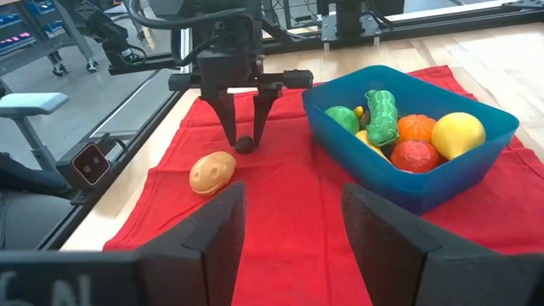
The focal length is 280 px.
(1) The tan potato width (mm)?
Solution: 42 millimeters.
(2) How far does the tan potato lie from the point of view of this shot (mm)?
Solution: 315 millimeters.
(3) How far would I have to move to get from the yellow lemon seen at (457, 135) to the blue tupperware seen at (418, 191) in a straight line (mm)?
Solution: 75 millimeters.
(4) How long would the tan potato be if I held it up to a ruler (mm)?
Solution: 59 millimeters.
